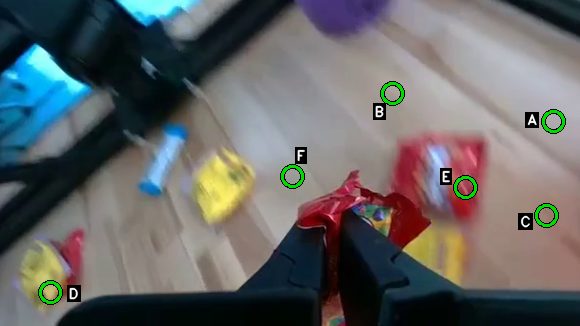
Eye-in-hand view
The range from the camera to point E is 0.259 metres.
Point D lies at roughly 0.417 metres from the camera.
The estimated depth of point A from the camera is 0.259 metres.
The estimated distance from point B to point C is 0.169 metres.
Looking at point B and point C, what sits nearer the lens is point C.
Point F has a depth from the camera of 0.344 metres.
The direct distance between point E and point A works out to 0.090 metres.
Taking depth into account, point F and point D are 0.340 metres apart.
